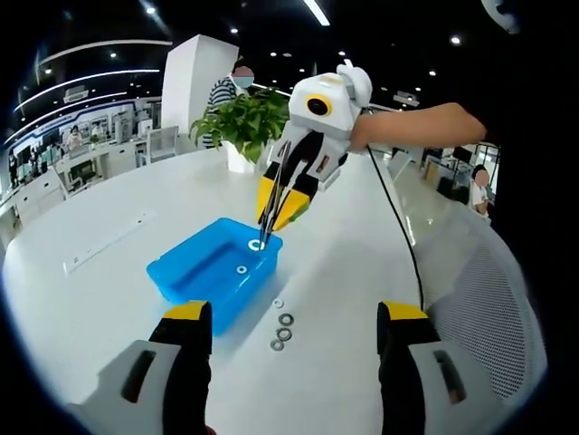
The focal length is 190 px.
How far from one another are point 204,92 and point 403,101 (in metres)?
5.236

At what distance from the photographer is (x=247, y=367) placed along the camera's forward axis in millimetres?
154

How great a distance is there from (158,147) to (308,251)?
252.3cm

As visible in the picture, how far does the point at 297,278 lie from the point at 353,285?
0.297ft

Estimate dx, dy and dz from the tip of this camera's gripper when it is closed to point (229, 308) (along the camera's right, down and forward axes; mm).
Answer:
(-75, 42, 72)

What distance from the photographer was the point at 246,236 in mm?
304

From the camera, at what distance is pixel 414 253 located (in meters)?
0.385

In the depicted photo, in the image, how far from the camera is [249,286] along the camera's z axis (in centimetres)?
22.4

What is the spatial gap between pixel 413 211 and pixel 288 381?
3401 millimetres

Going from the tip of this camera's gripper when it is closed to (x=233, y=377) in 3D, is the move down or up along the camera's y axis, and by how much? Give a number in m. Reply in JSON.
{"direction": "down", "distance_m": 0.106}

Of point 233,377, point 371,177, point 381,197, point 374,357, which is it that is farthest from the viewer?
point 371,177

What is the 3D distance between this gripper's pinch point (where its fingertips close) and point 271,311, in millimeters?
132

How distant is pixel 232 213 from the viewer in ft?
1.436

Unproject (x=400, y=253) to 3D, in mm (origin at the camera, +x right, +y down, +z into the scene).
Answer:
(233, 77, 366)

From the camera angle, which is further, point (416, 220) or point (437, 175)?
point (437, 175)

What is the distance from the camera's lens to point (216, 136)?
0.623 metres

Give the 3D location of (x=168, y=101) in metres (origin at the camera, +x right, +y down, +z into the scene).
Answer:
(-2.228, -2.088, 2.394)

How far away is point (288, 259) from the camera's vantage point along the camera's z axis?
0.323 meters

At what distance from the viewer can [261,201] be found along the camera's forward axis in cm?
19.8

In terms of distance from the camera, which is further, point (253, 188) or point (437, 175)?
point (437, 175)

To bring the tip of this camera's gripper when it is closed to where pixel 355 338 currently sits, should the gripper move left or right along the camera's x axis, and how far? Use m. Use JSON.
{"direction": "right", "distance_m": 0.074}

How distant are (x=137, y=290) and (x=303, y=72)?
5519mm

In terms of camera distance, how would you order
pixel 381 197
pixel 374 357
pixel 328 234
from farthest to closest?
pixel 381 197 → pixel 328 234 → pixel 374 357

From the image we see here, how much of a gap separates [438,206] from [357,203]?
13.229 feet

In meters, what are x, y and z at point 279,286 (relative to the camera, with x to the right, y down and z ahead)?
(-0.021, 0.100, 0.267)

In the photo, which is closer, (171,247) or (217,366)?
(217,366)

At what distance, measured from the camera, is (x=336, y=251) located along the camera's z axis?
355 mm
